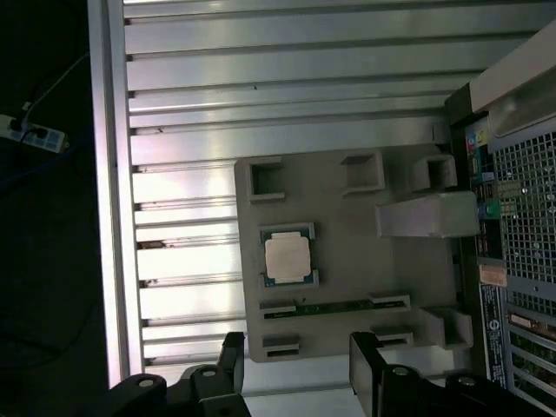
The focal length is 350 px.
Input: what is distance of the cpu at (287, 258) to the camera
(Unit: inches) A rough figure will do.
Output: 13
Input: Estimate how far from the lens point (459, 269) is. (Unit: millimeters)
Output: 346
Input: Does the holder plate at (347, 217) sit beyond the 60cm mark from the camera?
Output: Nope.
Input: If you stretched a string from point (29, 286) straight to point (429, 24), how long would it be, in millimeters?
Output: 1278
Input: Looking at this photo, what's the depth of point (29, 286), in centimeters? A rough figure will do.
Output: 109
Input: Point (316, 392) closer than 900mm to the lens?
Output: Yep.
